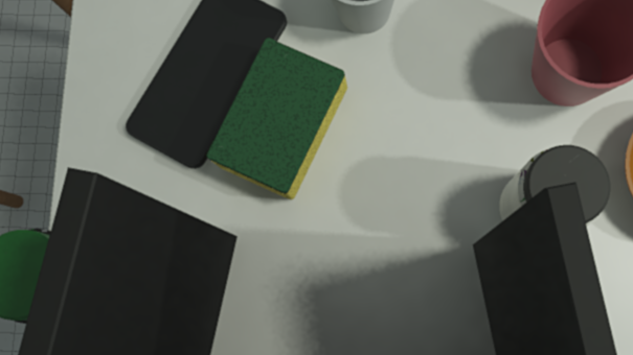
The picture puts the phone at (204, 73) at a depth of 60.5 cm.
Seen from the camera, the cup at (592, 39) lies at a depth of 56.6 cm.
The distance of the phone at (204, 73) from the sponge at (278, 118) is about 9.2 cm.
When the spot at (568, 158) and the spot at (213, 337) are compared by distance to the camera, the closer is the spot at (568, 158).
The range from the camera to the sponge at (278, 118) is 55.7 cm.
Measured from the camera, the spot at (619, 191) is 55.4 cm away.
